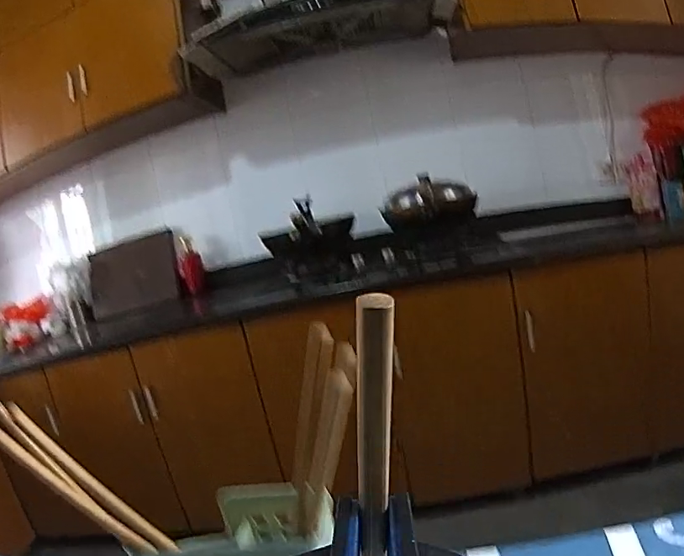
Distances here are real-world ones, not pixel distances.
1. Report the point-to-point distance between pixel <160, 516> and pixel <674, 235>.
That's roughly 6.2 feet.
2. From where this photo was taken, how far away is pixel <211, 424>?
Maybe 5.0 feet.
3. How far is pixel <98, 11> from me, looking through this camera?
Maybe 5.2 feet.
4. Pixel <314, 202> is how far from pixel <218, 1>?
Straight line: 3.2 feet.
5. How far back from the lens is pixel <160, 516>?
The camera is 5.2 feet from pixel <160, 516>.
